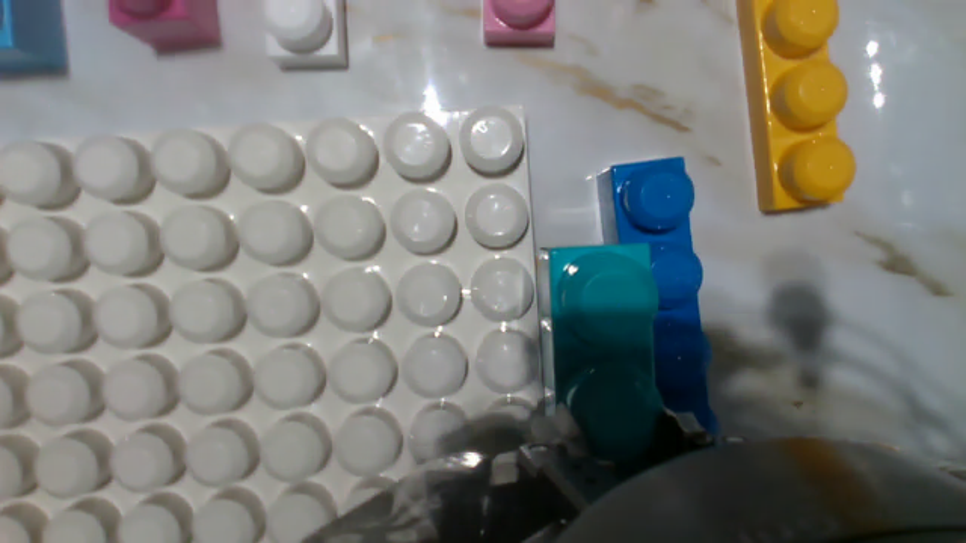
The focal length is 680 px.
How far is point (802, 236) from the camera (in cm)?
32.8
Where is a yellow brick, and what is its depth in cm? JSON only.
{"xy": [796, 83], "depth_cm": 28.8}
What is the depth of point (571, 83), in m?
0.321
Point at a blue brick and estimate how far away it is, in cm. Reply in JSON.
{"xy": [645, 187], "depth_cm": 26.9}
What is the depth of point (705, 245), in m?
0.328
